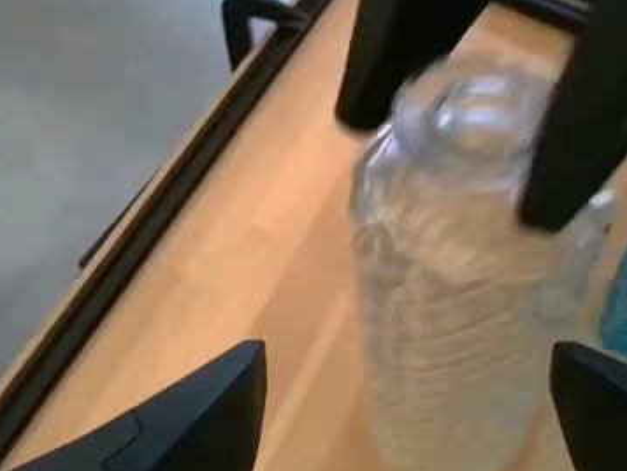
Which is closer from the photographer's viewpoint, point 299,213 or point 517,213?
point 517,213

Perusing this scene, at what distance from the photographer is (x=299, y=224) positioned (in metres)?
0.471

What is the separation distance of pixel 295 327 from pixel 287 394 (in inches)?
1.99

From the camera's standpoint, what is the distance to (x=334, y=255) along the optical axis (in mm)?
459

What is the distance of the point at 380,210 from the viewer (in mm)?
87

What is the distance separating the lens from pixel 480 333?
98 millimetres

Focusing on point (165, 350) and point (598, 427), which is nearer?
point (598, 427)

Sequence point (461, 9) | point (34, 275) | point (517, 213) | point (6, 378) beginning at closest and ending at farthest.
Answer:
1. point (517, 213)
2. point (461, 9)
3. point (6, 378)
4. point (34, 275)

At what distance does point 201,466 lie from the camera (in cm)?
7.3

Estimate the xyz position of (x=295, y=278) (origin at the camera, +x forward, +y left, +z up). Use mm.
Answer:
(450, 13, -34)

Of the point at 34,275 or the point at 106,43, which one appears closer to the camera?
the point at 34,275

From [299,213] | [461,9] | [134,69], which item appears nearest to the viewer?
[461,9]

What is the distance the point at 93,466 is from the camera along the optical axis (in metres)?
0.060

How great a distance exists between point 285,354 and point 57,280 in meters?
1.088

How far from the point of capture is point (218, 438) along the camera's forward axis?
7.9 cm

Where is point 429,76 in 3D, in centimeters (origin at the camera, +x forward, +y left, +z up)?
(10.3, -2.1, 2.9)

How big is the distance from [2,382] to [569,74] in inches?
16.92

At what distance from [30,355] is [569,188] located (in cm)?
41.4

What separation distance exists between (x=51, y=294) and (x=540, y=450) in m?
1.285

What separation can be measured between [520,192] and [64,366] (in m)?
0.402

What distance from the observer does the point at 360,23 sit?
100 mm

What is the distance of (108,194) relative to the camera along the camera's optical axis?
1459 mm

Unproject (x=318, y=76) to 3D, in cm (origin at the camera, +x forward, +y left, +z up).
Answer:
(54.2, -0.6, 14.8)
